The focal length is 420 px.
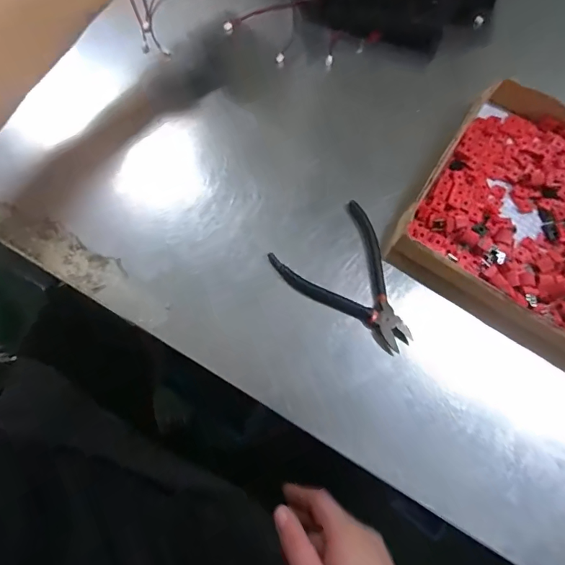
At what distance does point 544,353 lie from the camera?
1.267 ft

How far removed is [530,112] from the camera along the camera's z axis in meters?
0.456

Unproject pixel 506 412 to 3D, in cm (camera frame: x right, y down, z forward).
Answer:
(35.6, 20.6, 66.6)

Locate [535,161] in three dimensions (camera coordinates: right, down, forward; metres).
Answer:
(0.269, -0.129, 0.442)

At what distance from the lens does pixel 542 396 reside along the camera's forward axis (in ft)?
2.111

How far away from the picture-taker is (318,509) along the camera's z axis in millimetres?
367

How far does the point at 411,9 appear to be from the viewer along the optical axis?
497 mm

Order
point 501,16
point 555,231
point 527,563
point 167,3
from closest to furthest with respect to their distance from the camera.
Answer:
point 527,563 < point 555,231 < point 167,3 < point 501,16

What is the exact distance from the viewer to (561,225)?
16.59 inches

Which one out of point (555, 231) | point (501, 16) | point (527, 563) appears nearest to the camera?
point (527, 563)

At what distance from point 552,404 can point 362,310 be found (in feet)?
1.406

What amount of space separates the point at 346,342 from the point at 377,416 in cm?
7.0

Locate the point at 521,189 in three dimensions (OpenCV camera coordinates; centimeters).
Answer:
(25.1, -9.7, 43.6)

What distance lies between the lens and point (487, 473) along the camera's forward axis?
1.171 feet

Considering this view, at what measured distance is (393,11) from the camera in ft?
1.638

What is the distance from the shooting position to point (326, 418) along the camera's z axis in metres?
0.367

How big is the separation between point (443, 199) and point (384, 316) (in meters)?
0.140

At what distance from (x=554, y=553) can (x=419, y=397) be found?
0.515 feet

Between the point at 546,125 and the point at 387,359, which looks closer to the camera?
the point at 387,359

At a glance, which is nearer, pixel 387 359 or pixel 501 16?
pixel 387 359

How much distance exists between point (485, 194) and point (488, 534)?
0.315 meters

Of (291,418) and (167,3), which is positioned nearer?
(291,418)

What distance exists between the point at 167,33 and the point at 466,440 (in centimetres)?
57.0
